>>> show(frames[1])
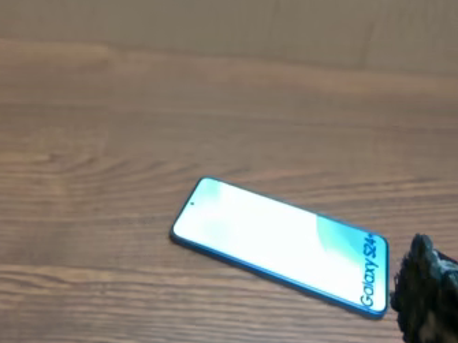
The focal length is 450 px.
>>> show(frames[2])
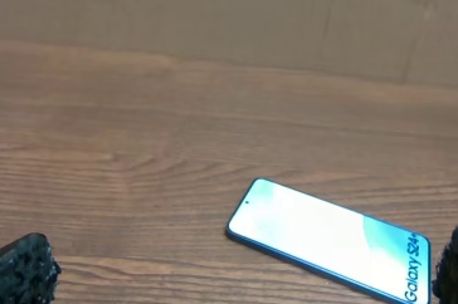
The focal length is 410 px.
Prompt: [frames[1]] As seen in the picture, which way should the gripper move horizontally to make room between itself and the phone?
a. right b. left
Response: b

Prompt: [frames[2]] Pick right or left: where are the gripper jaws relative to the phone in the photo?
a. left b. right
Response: a

